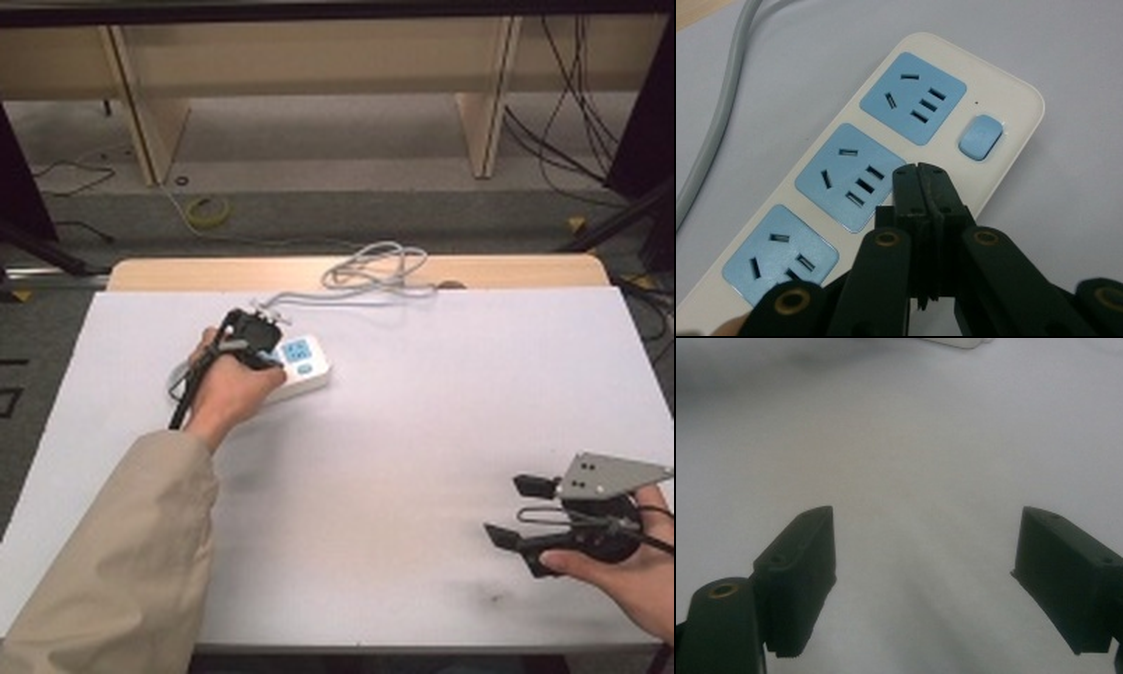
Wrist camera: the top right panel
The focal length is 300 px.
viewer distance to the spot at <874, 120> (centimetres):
12.6
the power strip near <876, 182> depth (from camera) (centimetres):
11.7
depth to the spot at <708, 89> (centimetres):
17.6
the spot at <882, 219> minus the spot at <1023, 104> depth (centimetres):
-3.7
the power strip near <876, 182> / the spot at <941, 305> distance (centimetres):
5.6
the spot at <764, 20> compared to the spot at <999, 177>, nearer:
spot at <999, 177>
